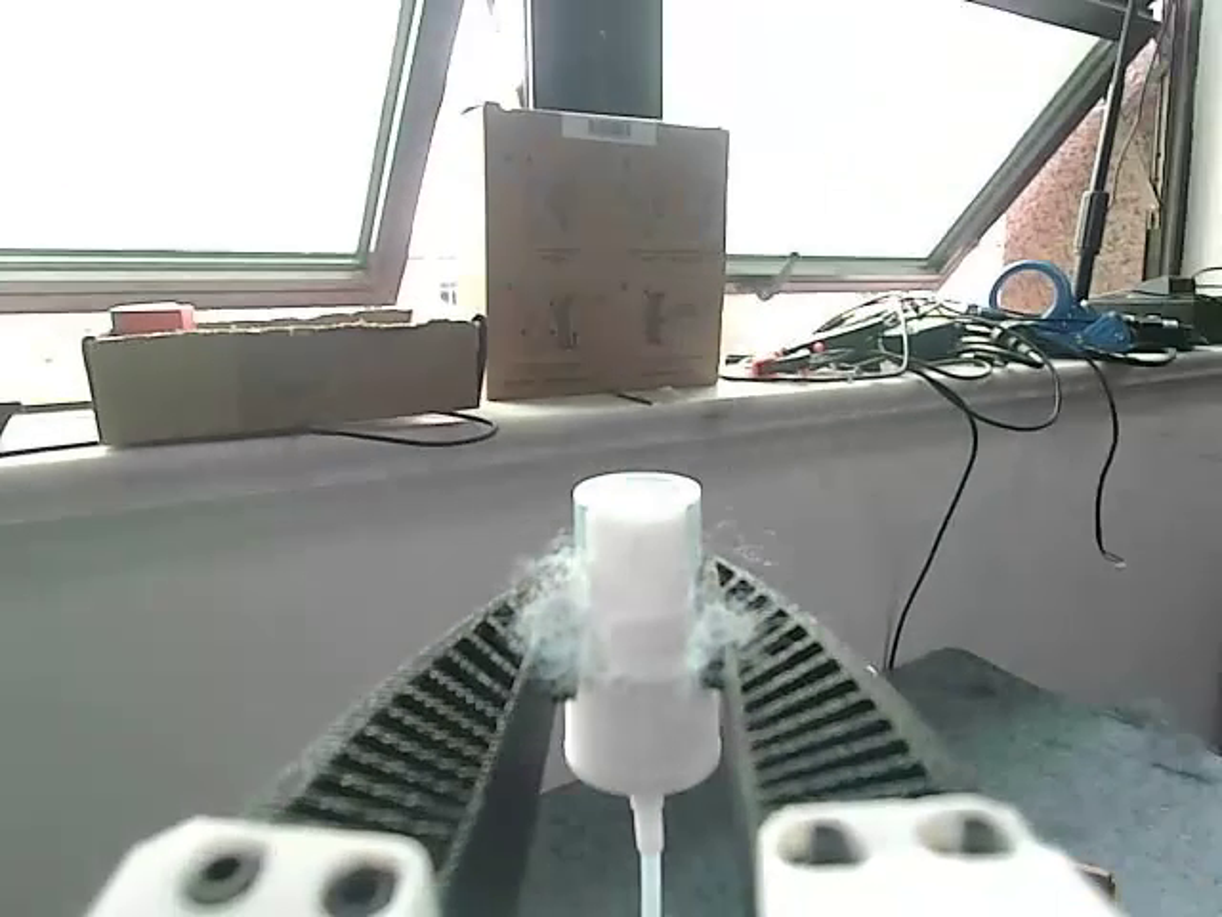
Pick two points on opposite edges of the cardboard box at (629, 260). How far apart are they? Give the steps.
Physical size ≈ 18.8 cm
Opposite edges: (469, 250), (723, 266)
Apparent size = sqrt((723 - 469)^2 + (266 - 250)^2) = 255 px
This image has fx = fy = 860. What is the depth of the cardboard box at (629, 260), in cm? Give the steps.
Distance from the camera = focal length * physical size / apparent size = 860 * 18.8 / 255 = 63.4 cm
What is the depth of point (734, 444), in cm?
63.3
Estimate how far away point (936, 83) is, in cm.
118.8
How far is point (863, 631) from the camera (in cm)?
73.9
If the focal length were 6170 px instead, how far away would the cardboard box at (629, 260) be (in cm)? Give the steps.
Distance from the camera = focal length * physical size / apparent size = 6170 * 18.8 / 255 = 454.9 cm
